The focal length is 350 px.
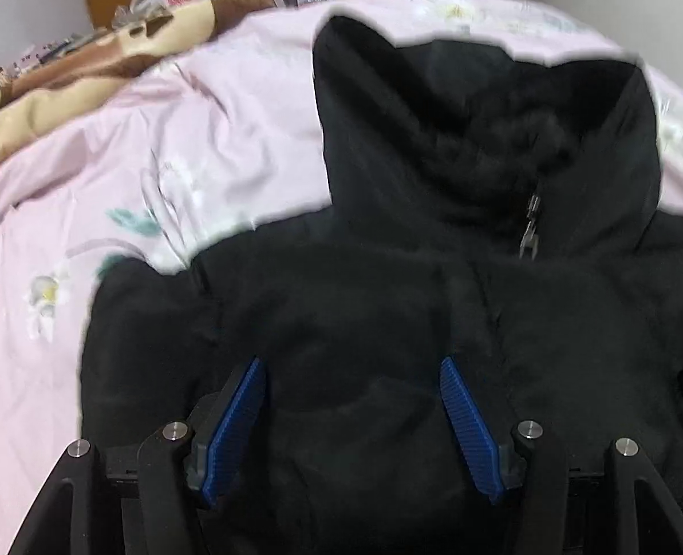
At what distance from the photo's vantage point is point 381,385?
120 mm

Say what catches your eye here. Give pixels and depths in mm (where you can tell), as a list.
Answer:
- bed (90,166): 378 mm
- black hooded coat (416,302)

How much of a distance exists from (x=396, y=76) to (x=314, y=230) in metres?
0.13

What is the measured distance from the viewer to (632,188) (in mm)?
177

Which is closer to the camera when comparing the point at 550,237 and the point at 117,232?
the point at 550,237

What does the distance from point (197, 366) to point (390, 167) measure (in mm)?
163

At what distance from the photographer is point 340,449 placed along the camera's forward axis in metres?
0.11

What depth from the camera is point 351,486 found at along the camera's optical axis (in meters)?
0.10

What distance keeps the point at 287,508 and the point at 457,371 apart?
7.0cm

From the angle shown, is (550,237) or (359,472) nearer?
(359,472)

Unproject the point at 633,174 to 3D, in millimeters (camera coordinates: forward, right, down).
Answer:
(177, 203, -71)

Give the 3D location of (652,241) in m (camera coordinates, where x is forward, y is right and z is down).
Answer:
(0.177, 0.218, -0.024)

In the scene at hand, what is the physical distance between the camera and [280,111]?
14.06 inches

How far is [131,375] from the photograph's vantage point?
0.13 meters

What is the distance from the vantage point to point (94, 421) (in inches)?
4.58

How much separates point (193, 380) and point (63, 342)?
0.584 ft

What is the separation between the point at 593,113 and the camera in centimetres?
21.3

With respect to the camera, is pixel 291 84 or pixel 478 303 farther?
pixel 291 84
